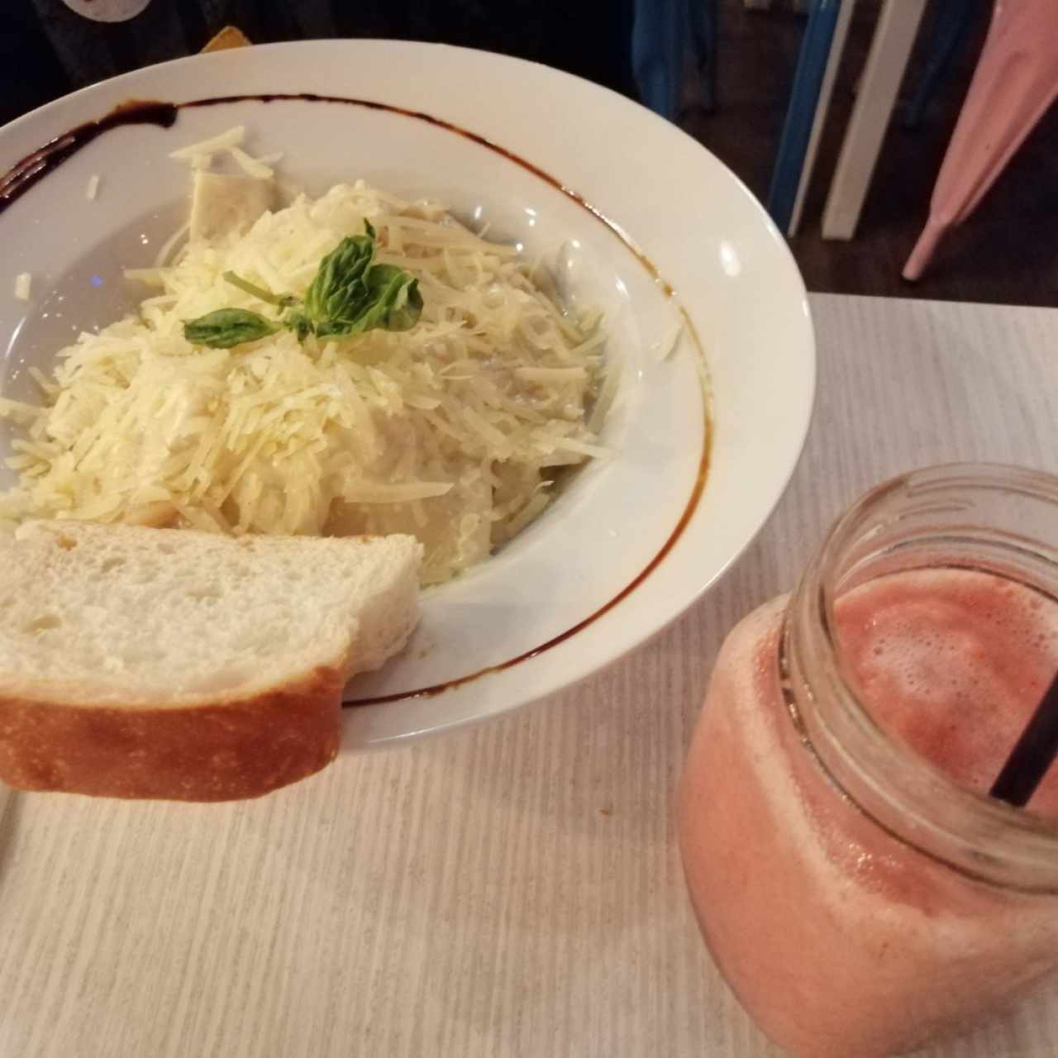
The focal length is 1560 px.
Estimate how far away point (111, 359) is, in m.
0.486
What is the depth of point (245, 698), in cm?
38.3
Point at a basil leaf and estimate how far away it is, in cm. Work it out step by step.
Location: (227, 328)
Endpoints: (184, 331), (276, 325)
Span in pixels = √((276 − 184)² + (331 − 325)²) = 92 px
Physical span ≈ 2.7 cm
Depth = focal length × physical span ÷ span in pixels = 1560 × 2.7 ÷ 92 = 45.8 cm
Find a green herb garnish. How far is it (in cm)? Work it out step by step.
Location: (324, 301)
Endpoints: (184, 332), (417, 279)
Span in pixels = √((417 − 184)² + (332 − 279)²) = 239 px
Physical span ≈ 7.1 cm
Depth = focal length × physical span ÷ span in pixels = 1560 × 7.1 ÷ 239 = 46.3 cm
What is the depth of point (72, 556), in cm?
42.3
